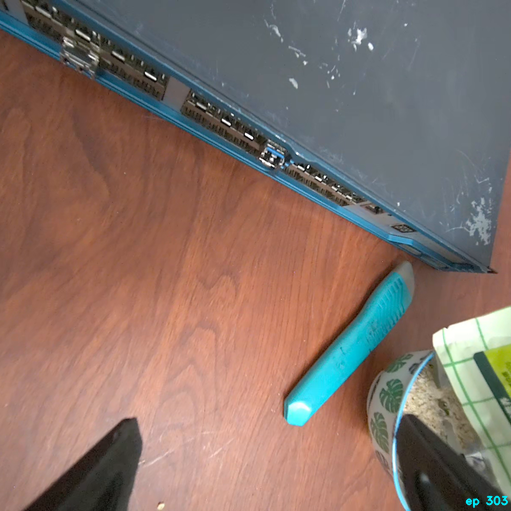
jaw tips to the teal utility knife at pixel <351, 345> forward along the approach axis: 4in.
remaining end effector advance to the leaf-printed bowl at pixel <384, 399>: 3in.
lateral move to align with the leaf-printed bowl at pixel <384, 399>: Right by 3in.
